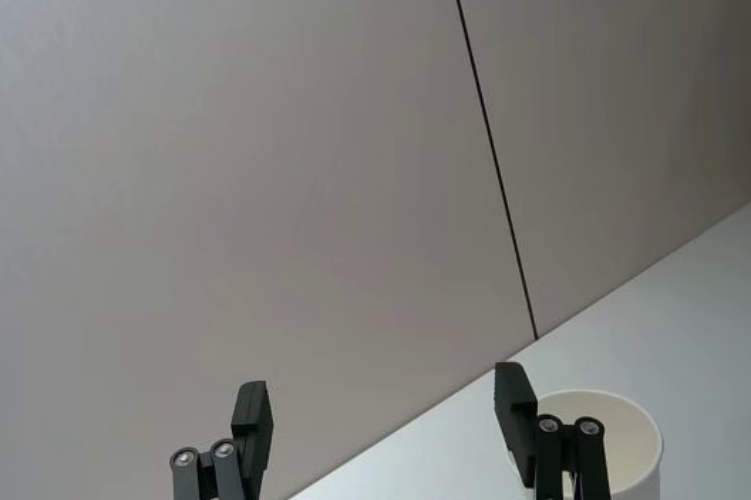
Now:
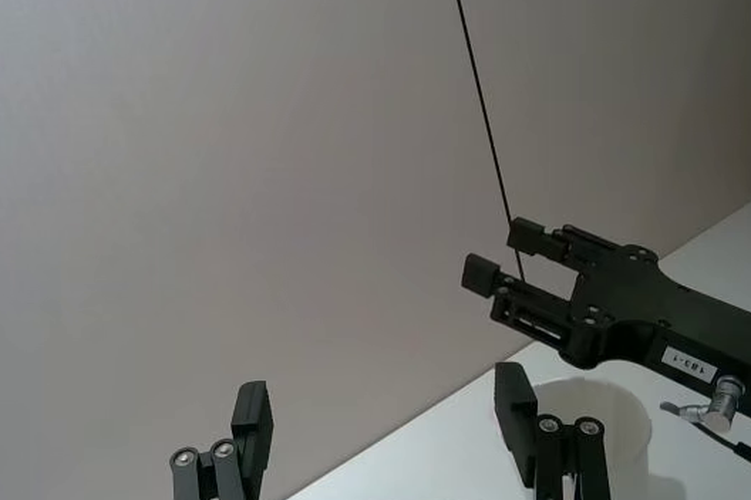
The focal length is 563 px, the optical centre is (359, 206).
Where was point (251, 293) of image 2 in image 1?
[251, 293]
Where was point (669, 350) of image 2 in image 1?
moved
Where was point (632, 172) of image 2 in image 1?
[631, 172]
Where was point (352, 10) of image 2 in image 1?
[352, 11]
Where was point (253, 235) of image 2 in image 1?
[254, 235]
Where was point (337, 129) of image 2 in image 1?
[338, 130]
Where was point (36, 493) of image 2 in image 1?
[37, 494]
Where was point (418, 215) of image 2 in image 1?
[419, 215]
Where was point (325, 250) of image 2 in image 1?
[325, 251]
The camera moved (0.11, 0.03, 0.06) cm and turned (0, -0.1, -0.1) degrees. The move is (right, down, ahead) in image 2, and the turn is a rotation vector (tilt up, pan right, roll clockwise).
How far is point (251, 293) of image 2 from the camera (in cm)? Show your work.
Match in image 1: (251, 293)
Lens distortion: small
Without the rotation = (251, 293) rotated by (0, 0.1, 0.1) degrees = (252, 293)
Parallax in x = 252 - 251 = 1 px, too small to triangulate
Estimated depth: about 45.6 cm
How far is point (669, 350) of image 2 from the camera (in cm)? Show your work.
Match in image 1: it moved, so can't triangulate
Estimated depth: about 24.9 cm
